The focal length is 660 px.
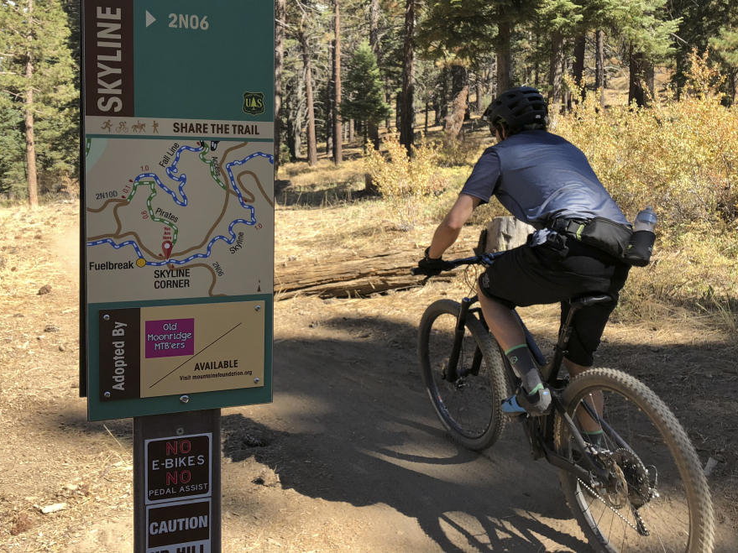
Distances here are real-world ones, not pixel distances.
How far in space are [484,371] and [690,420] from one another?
1523 millimetres

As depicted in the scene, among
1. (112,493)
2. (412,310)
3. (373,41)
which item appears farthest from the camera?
(373,41)

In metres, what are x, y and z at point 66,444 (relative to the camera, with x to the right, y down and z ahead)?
(-1.99, 1.11, 4.41)

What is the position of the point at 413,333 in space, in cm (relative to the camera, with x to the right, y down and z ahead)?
(47, 61, 703)

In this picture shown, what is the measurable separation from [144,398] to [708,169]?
29.4 ft

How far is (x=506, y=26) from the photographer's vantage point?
58.9ft

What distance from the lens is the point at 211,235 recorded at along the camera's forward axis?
2305 millimetres

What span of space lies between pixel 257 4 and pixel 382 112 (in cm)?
4053

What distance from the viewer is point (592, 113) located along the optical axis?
428 inches

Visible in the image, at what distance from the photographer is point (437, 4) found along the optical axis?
17.6 m

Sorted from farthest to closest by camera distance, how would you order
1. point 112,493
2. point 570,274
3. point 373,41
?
point 373,41 > point 112,493 > point 570,274

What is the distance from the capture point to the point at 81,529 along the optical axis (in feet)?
11.2

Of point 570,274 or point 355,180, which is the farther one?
point 355,180

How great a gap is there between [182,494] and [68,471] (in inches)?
81.0

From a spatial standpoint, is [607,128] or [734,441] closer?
[734,441]

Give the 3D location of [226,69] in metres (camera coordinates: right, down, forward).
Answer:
(-0.48, -0.70, 2.24)

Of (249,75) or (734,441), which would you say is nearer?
(249,75)

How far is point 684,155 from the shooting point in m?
8.77

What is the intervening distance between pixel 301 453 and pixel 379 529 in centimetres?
96

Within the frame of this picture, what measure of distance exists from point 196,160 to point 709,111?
879cm

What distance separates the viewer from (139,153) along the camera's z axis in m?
2.18

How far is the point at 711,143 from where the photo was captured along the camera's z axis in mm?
8895

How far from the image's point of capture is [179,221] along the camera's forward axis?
225 cm
